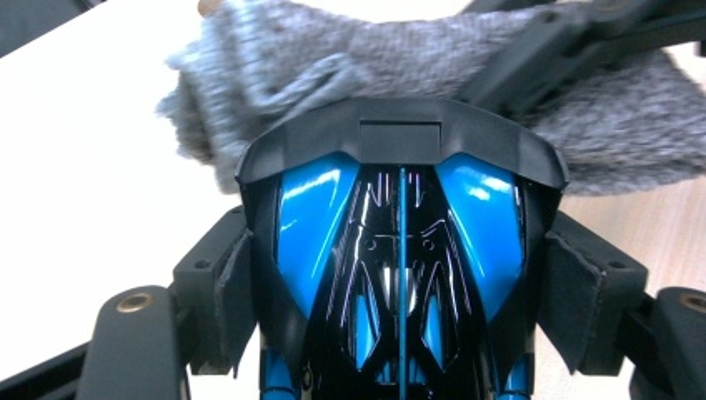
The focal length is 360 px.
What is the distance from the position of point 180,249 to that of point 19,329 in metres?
0.085

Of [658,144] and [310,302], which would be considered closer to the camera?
[310,302]

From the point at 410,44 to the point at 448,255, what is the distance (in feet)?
0.167

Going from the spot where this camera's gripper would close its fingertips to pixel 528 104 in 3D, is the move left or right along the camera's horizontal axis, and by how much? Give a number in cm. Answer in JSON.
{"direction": "right", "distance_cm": 3.6}

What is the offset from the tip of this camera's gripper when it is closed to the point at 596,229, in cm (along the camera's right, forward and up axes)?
(14.0, 10.7, -1.0)

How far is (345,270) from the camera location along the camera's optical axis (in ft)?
0.242

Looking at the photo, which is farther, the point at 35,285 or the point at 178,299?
the point at 35,285

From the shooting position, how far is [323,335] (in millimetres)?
73

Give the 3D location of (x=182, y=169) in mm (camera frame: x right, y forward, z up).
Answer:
(-111, 234, 20)

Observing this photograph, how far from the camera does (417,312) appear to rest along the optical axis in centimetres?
7.3

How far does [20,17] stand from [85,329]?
0.750 meters

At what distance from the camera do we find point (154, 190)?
0.226 m

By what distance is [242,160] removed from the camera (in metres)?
0.075

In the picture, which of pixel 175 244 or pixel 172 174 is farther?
pixel 172 174

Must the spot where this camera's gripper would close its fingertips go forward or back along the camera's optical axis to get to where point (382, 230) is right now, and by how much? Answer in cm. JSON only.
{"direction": "back", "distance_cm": 3.9}

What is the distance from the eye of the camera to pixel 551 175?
7.3 centimetres

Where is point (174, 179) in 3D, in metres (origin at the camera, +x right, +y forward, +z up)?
(-0.115, 0.230, 0.014)

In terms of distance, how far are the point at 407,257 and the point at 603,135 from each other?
0.065 m

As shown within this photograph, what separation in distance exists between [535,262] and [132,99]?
0.286m

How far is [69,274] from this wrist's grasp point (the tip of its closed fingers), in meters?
0.192

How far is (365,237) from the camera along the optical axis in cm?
7.5

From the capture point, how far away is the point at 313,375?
7.4 centimetres

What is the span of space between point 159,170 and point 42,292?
9.0 cm

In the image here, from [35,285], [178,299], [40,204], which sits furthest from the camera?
[40,204]

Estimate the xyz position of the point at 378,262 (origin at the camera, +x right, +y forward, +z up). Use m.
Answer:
(0.005, 0.074, -0.013)

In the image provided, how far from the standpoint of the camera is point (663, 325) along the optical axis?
5.1 cm

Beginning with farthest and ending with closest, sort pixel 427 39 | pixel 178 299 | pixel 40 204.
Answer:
pixel 40 204 > pixel 427 39 > pixel 178 299
